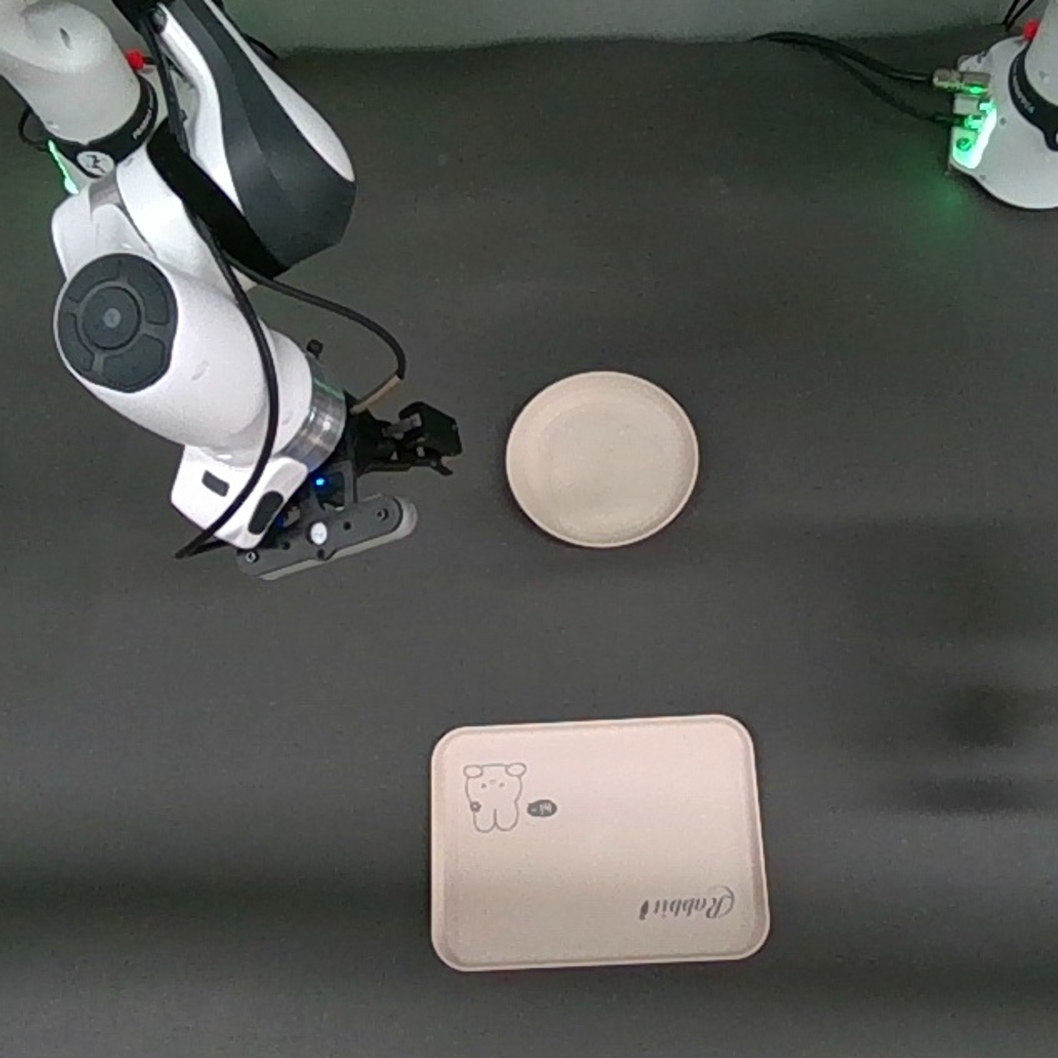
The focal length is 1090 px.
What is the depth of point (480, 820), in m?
1.016
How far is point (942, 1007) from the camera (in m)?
0.945
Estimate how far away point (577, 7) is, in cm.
131.4
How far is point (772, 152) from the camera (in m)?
1.264
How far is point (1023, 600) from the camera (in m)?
1.066
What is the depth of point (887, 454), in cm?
112.6
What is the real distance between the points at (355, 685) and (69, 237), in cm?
58.0
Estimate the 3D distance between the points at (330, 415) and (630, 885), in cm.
54.2
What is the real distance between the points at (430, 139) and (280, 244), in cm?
73.9
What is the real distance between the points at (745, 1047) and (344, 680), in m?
0.497
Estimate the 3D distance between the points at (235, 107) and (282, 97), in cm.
2.5
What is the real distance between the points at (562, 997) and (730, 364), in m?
0.656
